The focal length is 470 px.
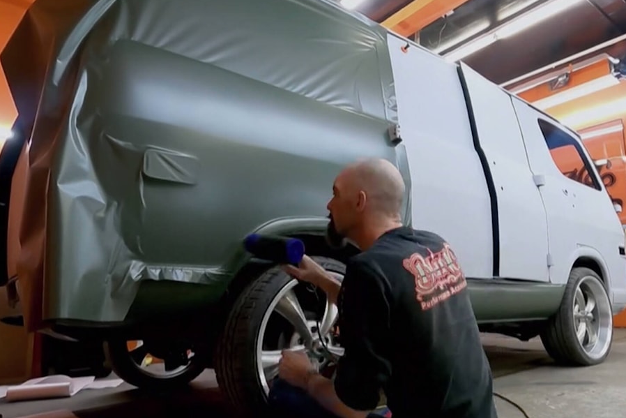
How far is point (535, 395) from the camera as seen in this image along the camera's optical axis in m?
2.37

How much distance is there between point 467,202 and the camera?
87.7 inches

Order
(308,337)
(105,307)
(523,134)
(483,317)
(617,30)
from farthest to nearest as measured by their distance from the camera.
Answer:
(617,30) → (523,134) → (483,317) → (308,337) → (105,307)

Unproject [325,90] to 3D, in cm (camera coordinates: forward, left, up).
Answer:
(175, -5, 44)

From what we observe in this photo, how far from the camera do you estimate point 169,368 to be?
8.73 feet

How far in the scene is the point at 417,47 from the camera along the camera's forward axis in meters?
2.36

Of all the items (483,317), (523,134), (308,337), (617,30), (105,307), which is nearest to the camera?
(105,307)

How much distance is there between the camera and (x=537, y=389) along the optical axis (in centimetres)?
251

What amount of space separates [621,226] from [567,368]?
1471 millimetres

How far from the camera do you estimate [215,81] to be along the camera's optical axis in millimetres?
1429

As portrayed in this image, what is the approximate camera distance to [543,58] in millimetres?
6507

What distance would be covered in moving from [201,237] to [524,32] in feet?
20.4

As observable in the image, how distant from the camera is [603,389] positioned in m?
2.44

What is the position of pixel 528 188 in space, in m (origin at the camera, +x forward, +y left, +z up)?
(2.80, -1.28, 0.12)

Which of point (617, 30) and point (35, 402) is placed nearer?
point (35, 402)

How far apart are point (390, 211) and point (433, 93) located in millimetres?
1280

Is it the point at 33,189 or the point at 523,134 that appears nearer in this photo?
the point at 33,189

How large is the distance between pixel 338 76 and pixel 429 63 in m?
0.77

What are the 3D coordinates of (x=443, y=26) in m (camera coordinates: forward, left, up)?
(5.71, -1.57, 2.19)

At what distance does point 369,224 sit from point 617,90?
7.05m

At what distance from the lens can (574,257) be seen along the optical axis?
122 inches

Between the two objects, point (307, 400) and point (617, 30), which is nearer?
point (307, 400)

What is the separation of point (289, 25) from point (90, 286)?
3.69ft
